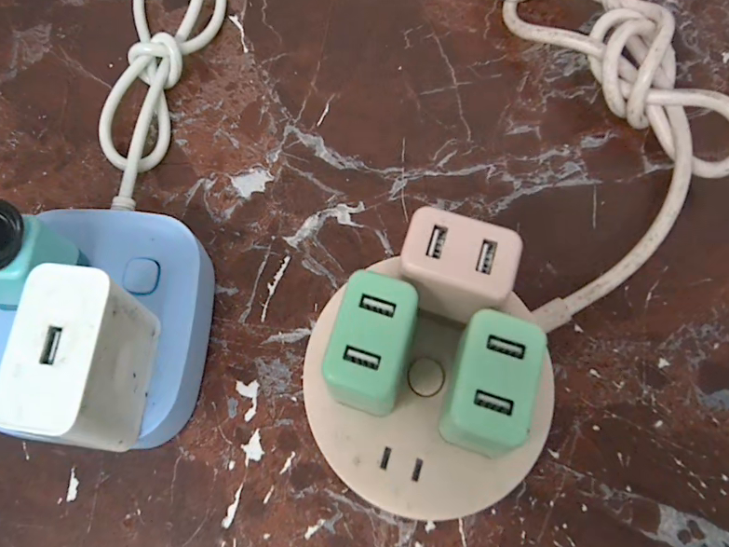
What's the minimum gripper opening that fits around the white plug at <79, 356>, in millimeters? A rough figure will do. Digits only.
Answer: 55
Please compute the straight-line distance between the blue socket block at <141, 247> and the white plug at <79, 356>. Report lengths in millimeters. A rough figure will do. Digits only.
Answer: 81
